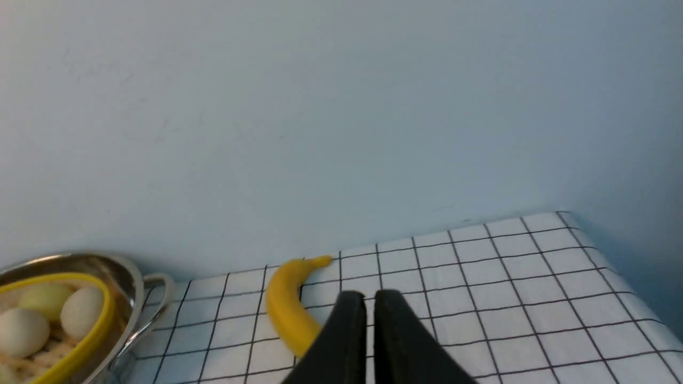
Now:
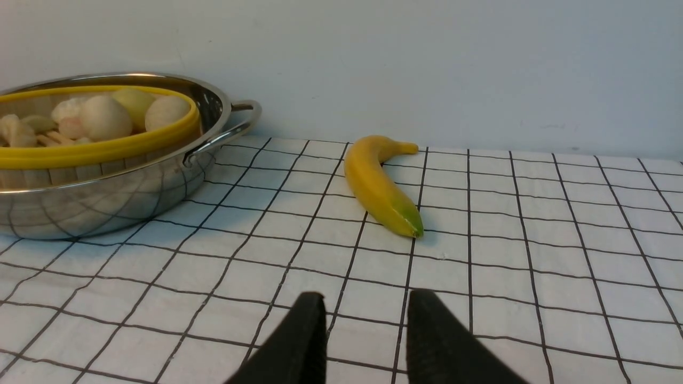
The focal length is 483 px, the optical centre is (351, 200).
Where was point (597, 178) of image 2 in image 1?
[489, 253]
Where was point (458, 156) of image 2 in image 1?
[368, 256]
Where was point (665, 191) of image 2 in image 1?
[547, 251]
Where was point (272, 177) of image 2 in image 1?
[199, 334]
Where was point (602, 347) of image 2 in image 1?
out of view
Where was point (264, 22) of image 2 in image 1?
[156, 188]
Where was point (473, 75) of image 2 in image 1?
[361, 188]
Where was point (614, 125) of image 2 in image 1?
[492, 198]
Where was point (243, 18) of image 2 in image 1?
[134, 189]
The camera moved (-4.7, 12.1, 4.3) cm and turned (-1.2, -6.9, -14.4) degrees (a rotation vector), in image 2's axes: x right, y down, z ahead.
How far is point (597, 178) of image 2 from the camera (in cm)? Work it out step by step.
Match in image 1: (489, 253)
Lens distortion: small
With the camera's turn undone = (489, 253) rotated by (1.2, 6.9, 14.4) degrees = (536, 286)
Parallax in y = 286 - 178 = 108 px
Pixels from centre = 286 - 200 = 86 px
Depth = (focal length * move down - pixels from centre * move ahead) / parallax = (483 * 12.1 - 86 * 4.3) / 108 = (5844.3 - 369.8) / 108 = 5474.5 / 108 = 50.7 cm
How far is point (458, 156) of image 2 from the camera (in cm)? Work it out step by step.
Match in image 1: (368, 256)
Lens distortion: small
With the camera's turn undone = (368, 256) rotated by (1.2, 6.9, 14.4) degrees = (413, 256)
Parallax in y = 256 - 156 = 100 px
Pixels from centre = 256 - 200 = 56 px
Depth = (focal length * move down - pixels from centre * move ahead) / parallax = (483 * 12.1 - 56 * 4.3) / 100 = (5844.3 - 240.8) / 100 = 5603.5 / 100 = 56.0 cm
